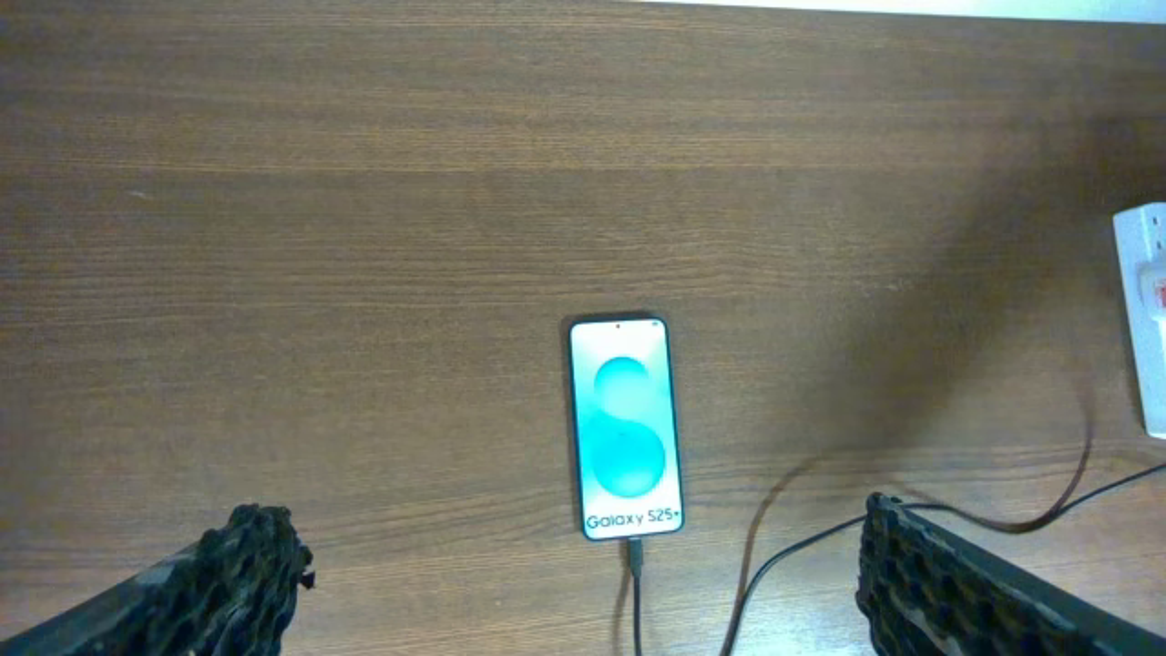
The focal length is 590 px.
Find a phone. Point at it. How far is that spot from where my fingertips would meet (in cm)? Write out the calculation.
Where the fingertips would meet: at (578, 538), depth ≈ 9.5 cm
Phone: at (622, 358), depth ≈ 44.2 cm
Forward = object depth - fingertip depth = 44.2 - 9.5 = 34.7 cm
Right of the fingertips ≈ 2.9 cm
Down from the fingertips ≈ -1.2 cm
Straight-line distance = √(forward² + right² + down²) = √(34.7² + 2.9² + (-1.2)²) = 34.8 cm
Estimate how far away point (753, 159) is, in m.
0.493
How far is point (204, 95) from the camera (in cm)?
42.8
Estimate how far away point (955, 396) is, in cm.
49.3
